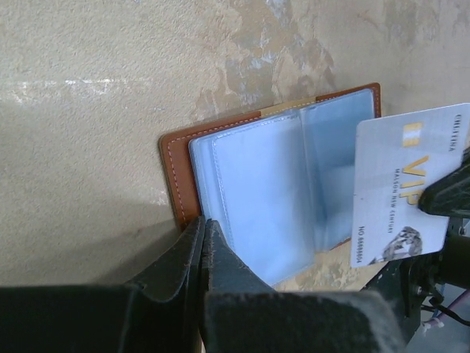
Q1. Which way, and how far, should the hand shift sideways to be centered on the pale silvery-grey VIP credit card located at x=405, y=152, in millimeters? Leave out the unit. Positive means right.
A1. 96

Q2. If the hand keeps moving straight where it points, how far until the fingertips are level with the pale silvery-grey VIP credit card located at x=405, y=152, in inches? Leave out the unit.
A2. 0.9

